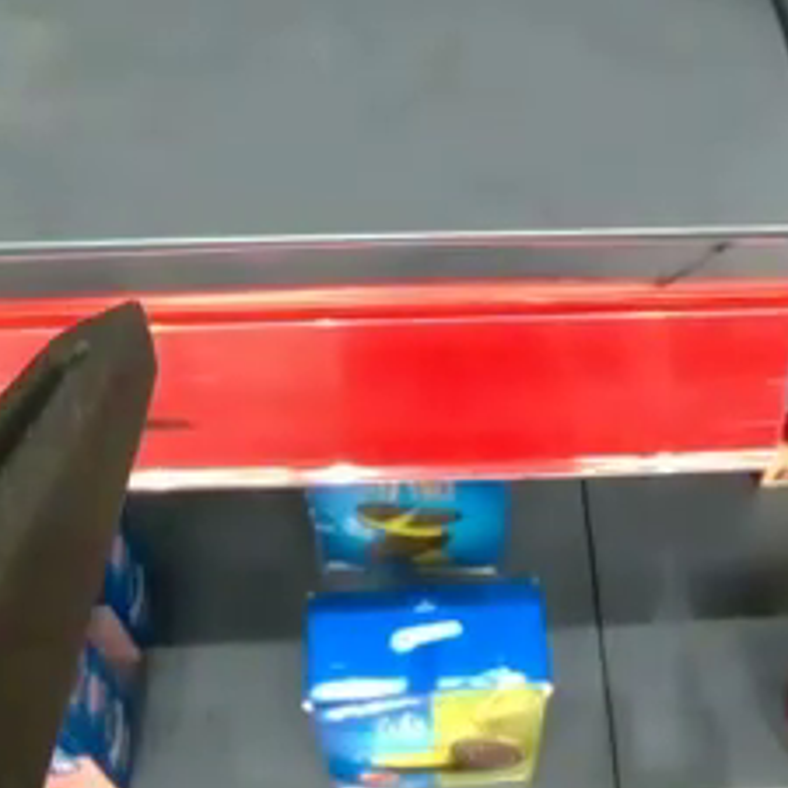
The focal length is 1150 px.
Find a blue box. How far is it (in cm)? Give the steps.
Position in the image: (429, 656)
Edge pixels: (305, 692), (550, 679)
Span in pixels = √((550 - 305)² + (692 - 679)²) = 245 px
True span ≈ 9.3 cm
Depth = focal length × true span / span in pixels = 1150 × 9.3 / 245 = 43.7 cm
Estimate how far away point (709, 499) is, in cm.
60.3
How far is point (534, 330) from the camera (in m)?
0.207
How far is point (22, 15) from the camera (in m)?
0.236
